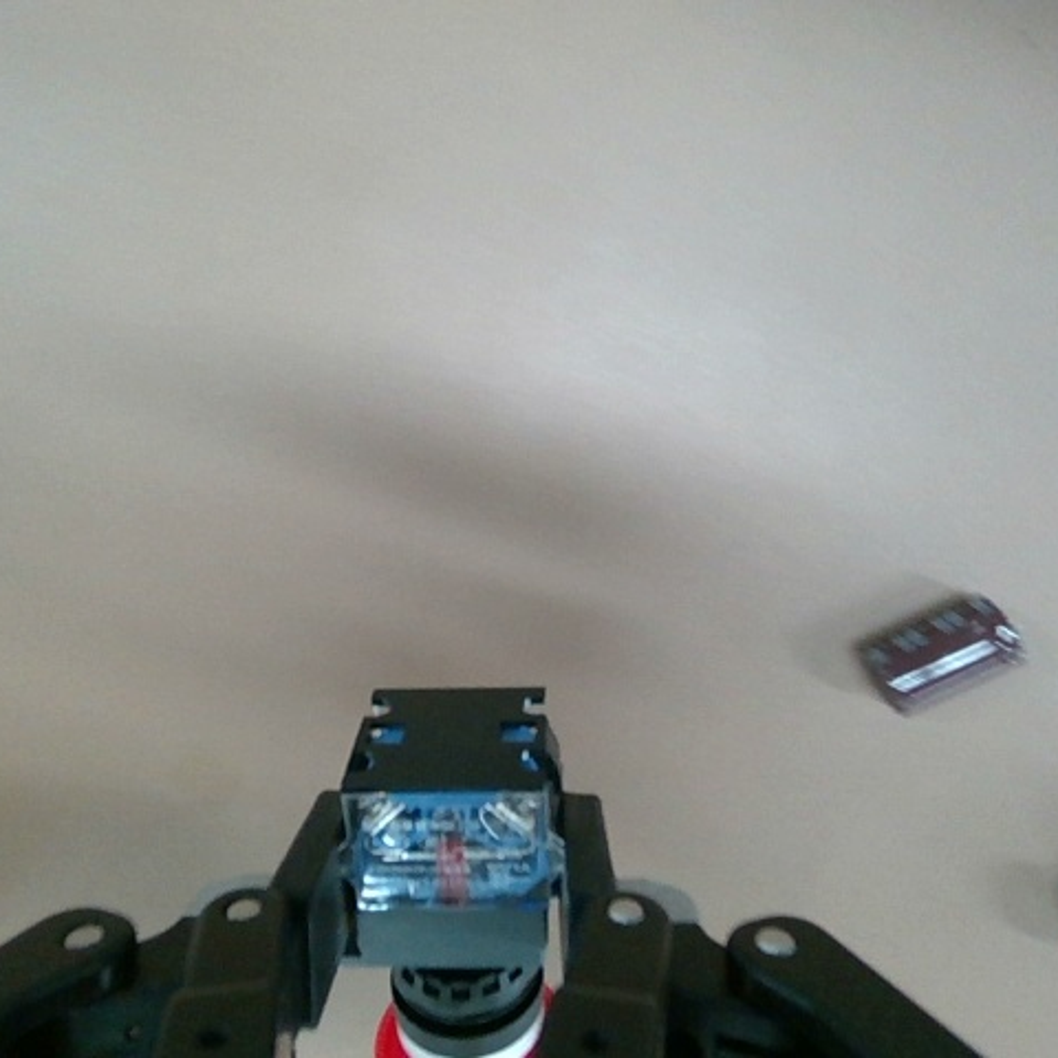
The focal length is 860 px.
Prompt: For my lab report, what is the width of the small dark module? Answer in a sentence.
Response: The small dark module measures 3.5cm across.

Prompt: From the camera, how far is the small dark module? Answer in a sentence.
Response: In camera coordinates, the small dark module has a depth of 32.9cm.

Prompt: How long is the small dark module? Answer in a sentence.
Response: Tip to tip, the small dark module measures about 5.6cm.

